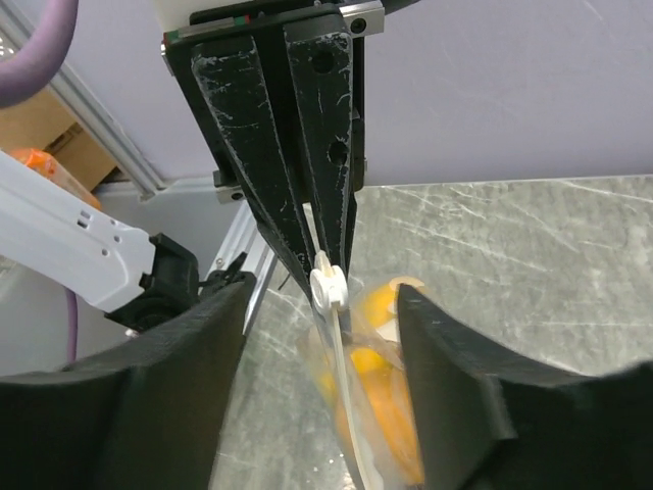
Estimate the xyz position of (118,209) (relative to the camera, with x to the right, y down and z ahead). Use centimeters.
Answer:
(-38.2, -5.9, 70.7)

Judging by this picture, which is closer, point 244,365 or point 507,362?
point 507,362

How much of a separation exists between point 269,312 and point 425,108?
1.017 feet

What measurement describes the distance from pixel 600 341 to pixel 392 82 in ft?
1.133

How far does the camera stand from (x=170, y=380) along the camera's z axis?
8.0cm

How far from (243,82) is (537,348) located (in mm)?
349

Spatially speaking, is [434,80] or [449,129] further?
[449,129]

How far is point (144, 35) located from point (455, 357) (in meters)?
0.574

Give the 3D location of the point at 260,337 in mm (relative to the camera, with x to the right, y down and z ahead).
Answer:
(-84, 107, 457)

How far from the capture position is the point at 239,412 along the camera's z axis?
40.7 cm

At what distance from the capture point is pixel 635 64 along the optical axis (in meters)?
0.398

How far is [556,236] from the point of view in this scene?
1.407ft

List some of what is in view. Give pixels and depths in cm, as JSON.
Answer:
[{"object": "slider", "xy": [329, 289], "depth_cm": 15.2}]

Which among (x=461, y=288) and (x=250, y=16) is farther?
(x=461, y=288)

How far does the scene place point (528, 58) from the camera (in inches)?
16.40

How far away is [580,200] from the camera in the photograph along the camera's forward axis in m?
0.448

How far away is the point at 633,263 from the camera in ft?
1.267

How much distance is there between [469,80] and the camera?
0.449 m
